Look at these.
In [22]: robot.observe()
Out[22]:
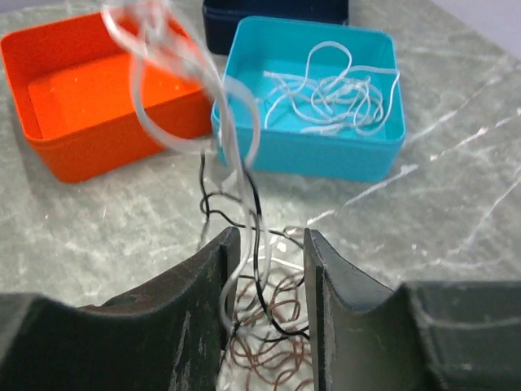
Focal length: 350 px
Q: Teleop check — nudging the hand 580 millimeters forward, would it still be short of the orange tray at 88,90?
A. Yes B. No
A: B
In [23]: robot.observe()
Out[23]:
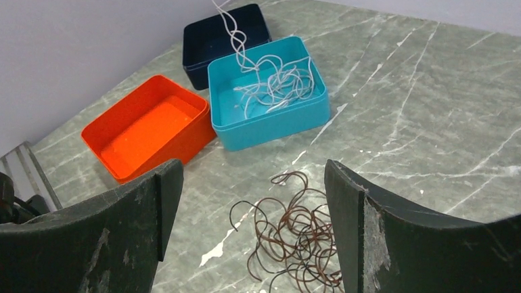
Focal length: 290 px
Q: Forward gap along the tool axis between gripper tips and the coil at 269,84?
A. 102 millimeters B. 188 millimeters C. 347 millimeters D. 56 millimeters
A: C
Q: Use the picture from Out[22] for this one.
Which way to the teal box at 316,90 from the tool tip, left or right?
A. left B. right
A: B
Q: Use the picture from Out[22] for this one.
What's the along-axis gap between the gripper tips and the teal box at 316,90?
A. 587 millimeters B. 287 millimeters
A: B
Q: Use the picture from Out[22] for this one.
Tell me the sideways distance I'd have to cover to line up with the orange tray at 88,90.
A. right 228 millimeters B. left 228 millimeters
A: B
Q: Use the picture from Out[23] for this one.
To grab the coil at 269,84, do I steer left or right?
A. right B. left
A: A
